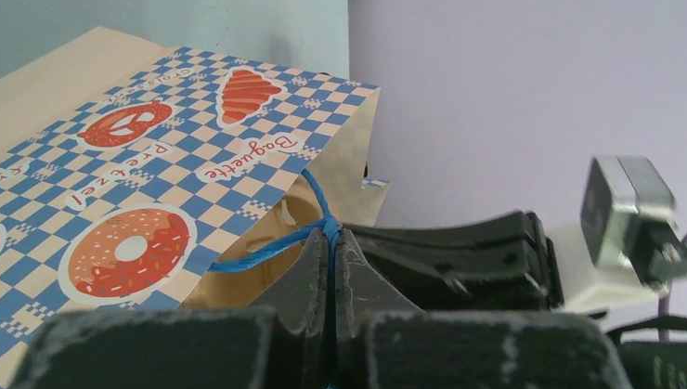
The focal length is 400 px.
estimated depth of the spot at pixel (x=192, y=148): 21.3 cm.
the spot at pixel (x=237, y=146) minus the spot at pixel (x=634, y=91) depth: -45.3 cm.
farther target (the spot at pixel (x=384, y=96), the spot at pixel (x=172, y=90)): The spot at pixel (x=384, y=96).
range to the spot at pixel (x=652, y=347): 20.4 cm.
